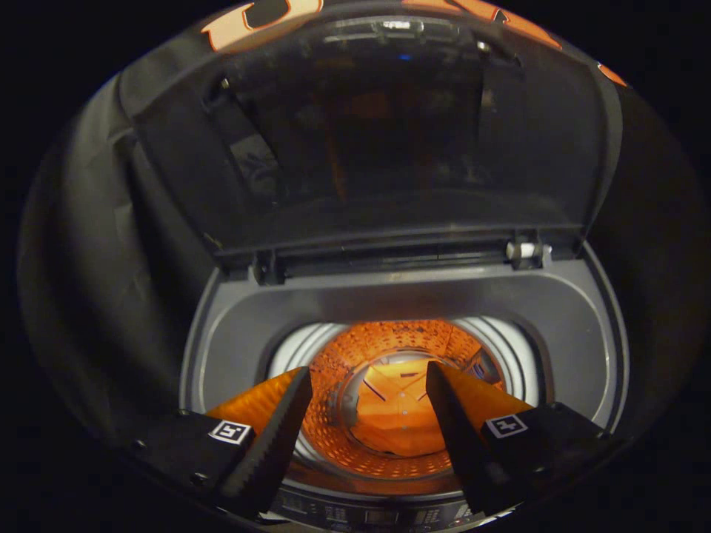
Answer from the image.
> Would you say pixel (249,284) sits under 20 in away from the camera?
yes
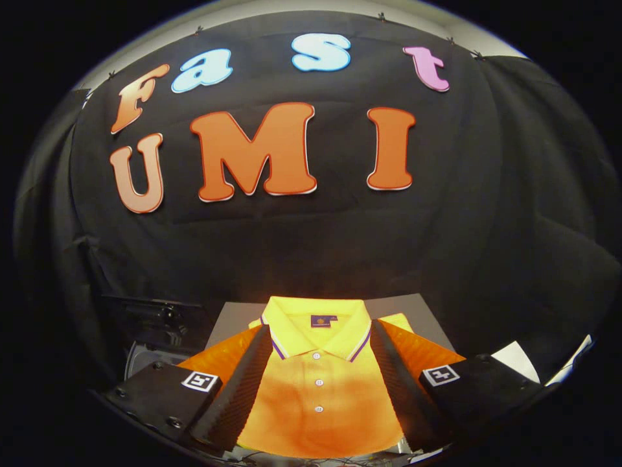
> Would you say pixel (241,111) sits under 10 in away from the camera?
no
